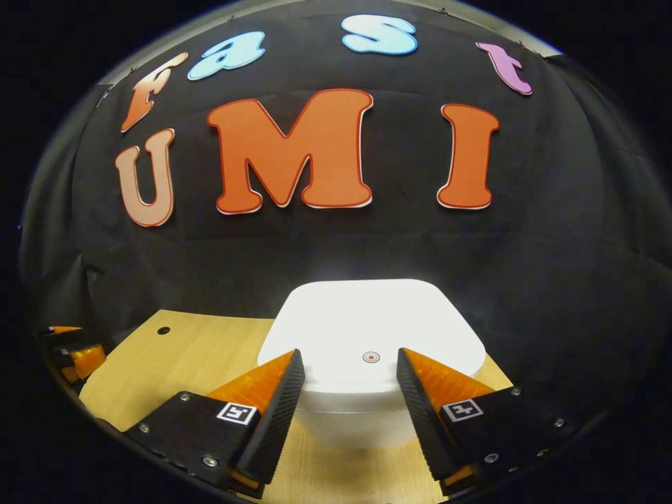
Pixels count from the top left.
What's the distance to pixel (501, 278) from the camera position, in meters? 0.484 meters.
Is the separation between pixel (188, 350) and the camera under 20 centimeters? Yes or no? No.
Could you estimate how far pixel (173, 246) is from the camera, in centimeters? 43.2 centimeters.
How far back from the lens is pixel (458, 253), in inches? 17.7 inches.
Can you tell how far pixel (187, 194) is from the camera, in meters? 0.371 meters.
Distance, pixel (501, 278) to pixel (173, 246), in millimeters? 843 millimeters.
